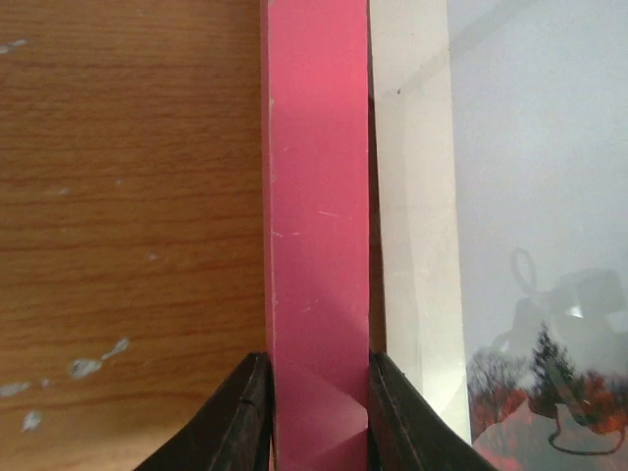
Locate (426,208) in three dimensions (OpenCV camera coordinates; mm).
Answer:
(34, -8, 112)

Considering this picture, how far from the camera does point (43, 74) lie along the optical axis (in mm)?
90

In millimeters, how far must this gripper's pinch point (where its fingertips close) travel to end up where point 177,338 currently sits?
37

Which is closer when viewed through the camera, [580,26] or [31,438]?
[31,438]

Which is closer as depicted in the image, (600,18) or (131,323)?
(131,323)

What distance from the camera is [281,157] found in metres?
0.074

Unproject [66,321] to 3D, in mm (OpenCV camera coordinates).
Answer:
(-60, 21, 93)

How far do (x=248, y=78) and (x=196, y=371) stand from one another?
79 millimetres

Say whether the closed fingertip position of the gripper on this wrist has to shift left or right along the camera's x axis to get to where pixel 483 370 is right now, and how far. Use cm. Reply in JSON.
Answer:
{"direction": "right", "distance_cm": 5.2}

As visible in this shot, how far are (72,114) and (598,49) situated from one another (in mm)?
160

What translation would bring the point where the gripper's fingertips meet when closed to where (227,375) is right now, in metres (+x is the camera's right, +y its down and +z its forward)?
(-0.024, 0.002, 0.008)

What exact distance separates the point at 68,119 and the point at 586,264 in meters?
0.159

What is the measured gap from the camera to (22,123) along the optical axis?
0.090 meters

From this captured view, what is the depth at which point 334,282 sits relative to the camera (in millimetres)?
76

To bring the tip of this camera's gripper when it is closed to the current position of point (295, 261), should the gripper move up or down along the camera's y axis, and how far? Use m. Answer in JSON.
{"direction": "up", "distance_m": 0.030}

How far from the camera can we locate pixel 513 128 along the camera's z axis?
0.119m

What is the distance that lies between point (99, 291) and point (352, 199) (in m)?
0.067

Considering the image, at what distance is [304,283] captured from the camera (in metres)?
0.075

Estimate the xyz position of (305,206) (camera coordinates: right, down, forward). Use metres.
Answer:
(-0.001, -0.006, 0.075)

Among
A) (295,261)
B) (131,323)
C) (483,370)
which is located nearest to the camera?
(295,261)

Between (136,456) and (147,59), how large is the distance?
0.332ft

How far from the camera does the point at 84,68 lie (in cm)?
9.2

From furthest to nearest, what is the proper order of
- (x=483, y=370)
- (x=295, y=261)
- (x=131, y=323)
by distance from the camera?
(x=483, y=370), (x=131, y=323), (x=295, y=261)

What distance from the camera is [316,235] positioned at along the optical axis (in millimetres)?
75

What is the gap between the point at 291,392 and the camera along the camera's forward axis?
0.075 m

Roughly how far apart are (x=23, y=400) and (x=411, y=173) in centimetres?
11.5
